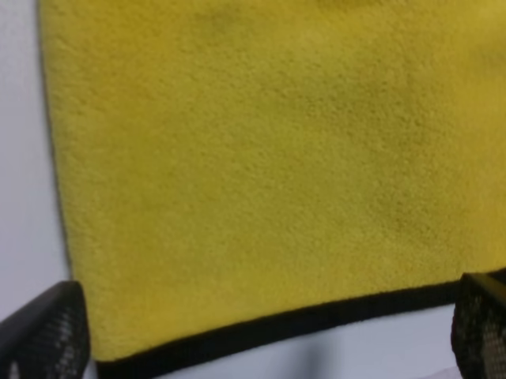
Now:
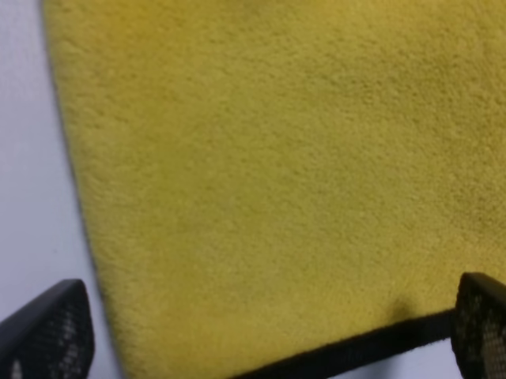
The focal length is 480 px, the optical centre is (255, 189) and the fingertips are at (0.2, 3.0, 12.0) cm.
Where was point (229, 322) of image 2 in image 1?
[180, 291]
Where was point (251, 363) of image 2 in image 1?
[196, 327]
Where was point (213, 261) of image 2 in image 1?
[169, 238]
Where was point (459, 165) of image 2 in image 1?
[383, 173]
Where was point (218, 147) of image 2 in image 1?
[182, 140]
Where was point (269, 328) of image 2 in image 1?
[214, 299]
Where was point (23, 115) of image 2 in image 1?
[15, 104]
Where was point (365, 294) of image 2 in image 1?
[298, 277]
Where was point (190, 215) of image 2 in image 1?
[153, 196]
